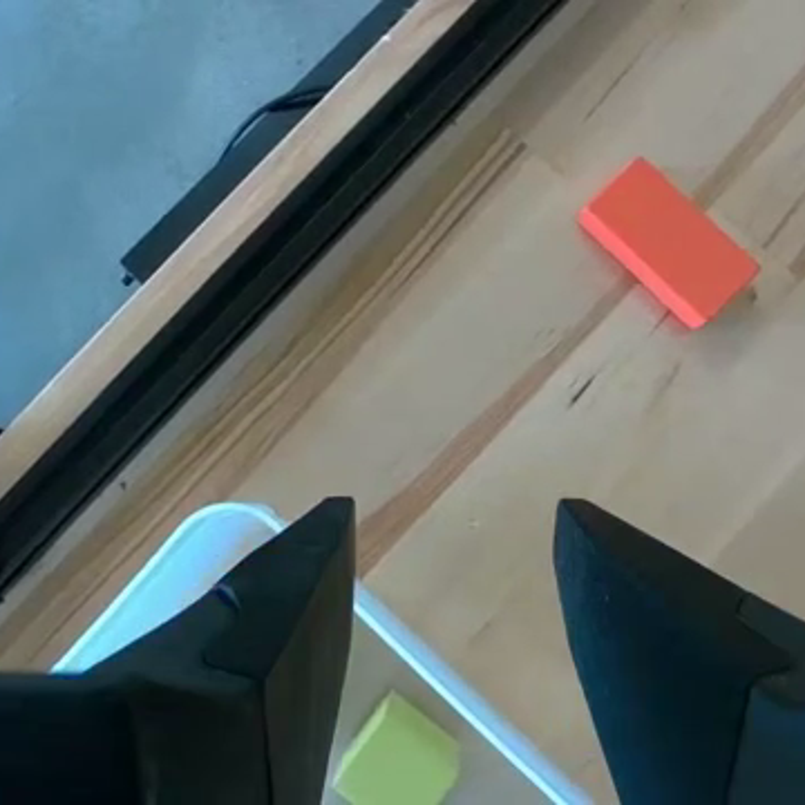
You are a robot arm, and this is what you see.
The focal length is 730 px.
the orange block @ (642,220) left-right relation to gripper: right
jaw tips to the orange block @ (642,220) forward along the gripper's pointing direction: 7 inches
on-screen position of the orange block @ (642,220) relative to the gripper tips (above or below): above
